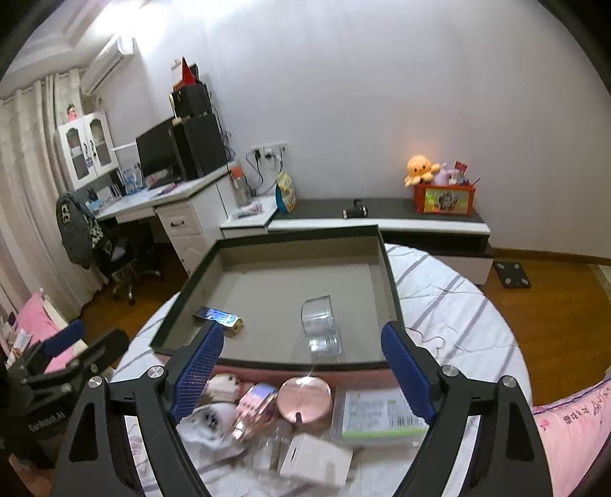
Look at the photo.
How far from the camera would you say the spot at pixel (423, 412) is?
I'd estimate 6.1 centimeters.
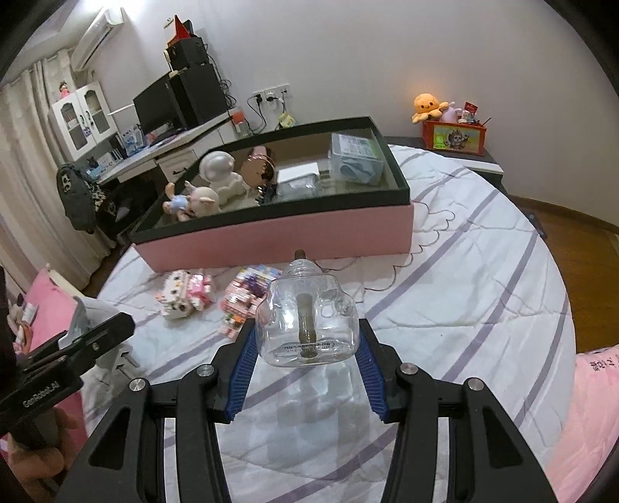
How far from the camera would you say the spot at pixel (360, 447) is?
I'd estimate 9.8 centimeters.
